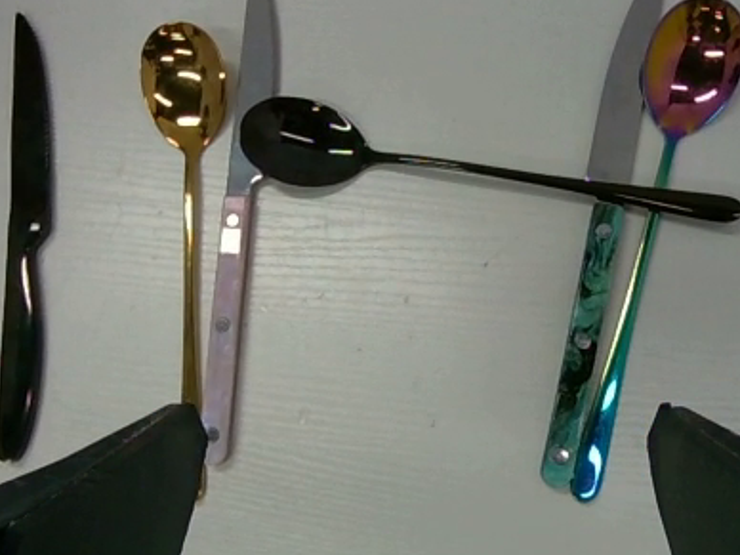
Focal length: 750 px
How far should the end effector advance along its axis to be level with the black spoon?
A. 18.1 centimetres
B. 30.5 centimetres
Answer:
A
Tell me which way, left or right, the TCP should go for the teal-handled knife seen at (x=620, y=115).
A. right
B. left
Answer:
A
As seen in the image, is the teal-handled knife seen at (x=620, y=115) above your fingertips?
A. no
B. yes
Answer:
B
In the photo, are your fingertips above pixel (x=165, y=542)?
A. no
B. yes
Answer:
B
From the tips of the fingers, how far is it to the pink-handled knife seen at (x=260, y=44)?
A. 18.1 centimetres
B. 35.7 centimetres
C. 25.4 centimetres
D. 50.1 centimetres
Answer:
C
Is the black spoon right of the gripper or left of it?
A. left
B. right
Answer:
A
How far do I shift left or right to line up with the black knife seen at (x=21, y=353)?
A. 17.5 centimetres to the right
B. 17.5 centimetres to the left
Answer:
B
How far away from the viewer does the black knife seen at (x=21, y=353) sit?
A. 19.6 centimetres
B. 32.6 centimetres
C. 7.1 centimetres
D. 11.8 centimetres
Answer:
B
